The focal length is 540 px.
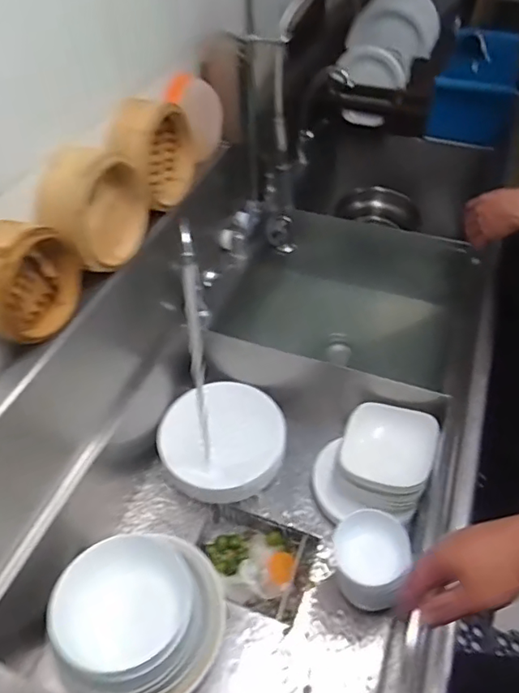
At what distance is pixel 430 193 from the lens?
1.51m

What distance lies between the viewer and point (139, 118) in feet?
2.58

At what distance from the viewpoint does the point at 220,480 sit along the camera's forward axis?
94.6cm

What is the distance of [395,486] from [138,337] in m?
0.54

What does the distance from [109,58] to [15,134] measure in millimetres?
230

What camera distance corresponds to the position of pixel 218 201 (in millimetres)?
1113

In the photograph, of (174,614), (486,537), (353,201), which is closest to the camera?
(486,537)

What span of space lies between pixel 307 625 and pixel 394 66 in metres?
1.27

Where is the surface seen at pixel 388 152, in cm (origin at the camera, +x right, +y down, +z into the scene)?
(35.7, -54.0, 149.9)

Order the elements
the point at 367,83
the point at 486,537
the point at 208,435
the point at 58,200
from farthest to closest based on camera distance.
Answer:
the point at 367,83, the point at 208,435, the point at 58,200, the point at 486,537

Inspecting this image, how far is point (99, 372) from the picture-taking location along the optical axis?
90.7 cm

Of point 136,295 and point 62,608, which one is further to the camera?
point 136,295

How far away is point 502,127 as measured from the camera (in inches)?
53.18

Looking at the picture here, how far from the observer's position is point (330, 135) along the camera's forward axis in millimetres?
1496

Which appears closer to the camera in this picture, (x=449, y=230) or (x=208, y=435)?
(x=208, y=435)

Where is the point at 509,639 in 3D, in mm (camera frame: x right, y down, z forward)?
(630, 739, 1359)

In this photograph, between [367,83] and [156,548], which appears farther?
[367,83]

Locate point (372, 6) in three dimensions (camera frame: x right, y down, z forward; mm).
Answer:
(301, -903, 1435)

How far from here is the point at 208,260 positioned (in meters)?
1.15

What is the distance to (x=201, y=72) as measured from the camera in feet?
3.23

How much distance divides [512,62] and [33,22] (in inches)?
53.45

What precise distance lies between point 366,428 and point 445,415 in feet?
0.45

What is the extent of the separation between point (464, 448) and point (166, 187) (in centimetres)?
62.6
